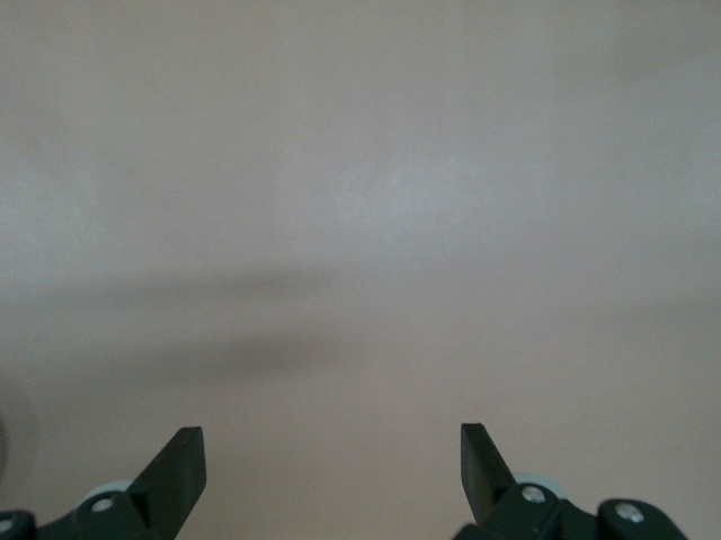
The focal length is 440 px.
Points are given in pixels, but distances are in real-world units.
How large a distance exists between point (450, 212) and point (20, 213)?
50.6cm

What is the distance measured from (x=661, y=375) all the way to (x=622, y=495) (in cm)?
17.2

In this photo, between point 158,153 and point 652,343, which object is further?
point 652,343

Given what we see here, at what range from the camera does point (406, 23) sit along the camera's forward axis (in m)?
0.510

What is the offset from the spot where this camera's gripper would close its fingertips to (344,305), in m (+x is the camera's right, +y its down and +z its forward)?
(-0.013, -0.018, 0.371)

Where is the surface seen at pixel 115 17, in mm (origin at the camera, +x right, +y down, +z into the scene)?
(-282, -290, 491)

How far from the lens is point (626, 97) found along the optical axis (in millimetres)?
532

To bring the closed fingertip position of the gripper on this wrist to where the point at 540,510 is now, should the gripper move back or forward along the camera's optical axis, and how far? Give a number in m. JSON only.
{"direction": "back", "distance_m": 0.066}

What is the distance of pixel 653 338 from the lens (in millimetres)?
563

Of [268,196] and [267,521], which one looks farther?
[267,521]

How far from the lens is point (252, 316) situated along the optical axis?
0.530 meters

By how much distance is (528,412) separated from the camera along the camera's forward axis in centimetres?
56.2

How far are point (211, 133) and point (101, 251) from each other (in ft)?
0.626

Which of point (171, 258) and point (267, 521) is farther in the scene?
point (267, 521)

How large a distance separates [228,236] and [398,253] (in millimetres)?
205

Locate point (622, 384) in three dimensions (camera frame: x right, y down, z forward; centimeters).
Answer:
(34.0, 14.8, 56.6)

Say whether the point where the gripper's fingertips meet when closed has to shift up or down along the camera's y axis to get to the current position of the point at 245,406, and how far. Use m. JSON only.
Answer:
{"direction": "down", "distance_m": 0.108}

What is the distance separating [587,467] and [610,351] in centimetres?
15.9

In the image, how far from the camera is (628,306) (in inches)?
21.93

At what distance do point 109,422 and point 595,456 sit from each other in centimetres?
62.4

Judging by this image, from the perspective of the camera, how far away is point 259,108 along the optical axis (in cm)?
50.9

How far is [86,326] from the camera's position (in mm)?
519

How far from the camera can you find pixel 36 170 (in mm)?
500

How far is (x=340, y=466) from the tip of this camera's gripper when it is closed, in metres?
0.434

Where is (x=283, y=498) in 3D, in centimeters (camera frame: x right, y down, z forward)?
(-10.2, 29.0, 55.3)
